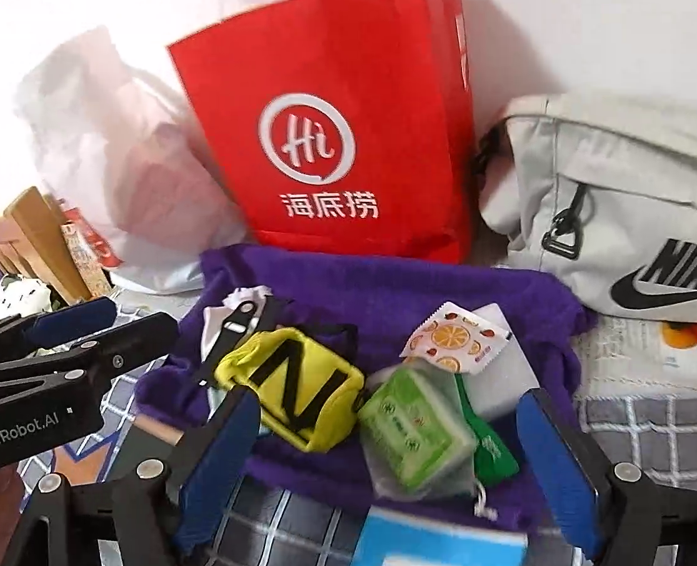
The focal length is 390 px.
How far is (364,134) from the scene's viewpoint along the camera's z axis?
27.5cm

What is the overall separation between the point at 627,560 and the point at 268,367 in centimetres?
27.4

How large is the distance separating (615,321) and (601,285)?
51 mm

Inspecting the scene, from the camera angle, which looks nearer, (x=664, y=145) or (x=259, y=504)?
(x=664, y=145)

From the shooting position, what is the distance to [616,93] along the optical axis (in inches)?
10.56

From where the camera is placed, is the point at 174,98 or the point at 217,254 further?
the point at 174,98

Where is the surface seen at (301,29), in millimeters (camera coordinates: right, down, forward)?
(-38, -179, 229)

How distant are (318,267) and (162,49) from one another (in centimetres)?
35.8

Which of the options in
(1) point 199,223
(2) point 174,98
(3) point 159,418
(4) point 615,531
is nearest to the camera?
(4) point 615,531

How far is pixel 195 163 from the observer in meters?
0.412

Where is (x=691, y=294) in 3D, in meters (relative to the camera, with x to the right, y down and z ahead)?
(0.276, 0.008, 0.221)

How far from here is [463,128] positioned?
29.5cm

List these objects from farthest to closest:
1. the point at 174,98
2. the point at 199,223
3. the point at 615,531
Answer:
1. the point at 174,98
2. the point at 199,223
3. the point at 615,531

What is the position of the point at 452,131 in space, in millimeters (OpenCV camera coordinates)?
(75, -114, 265)

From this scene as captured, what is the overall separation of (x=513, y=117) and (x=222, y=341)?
30.3 centimetres

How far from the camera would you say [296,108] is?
0.907ft

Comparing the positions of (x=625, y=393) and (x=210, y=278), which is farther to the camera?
(x=210, y=278)

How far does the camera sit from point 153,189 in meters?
0.353

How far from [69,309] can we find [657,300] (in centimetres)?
41.6

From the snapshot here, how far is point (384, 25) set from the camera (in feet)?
0.692

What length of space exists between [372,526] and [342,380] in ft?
0.400

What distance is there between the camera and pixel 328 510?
0.786 ft

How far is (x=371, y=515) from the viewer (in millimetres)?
182
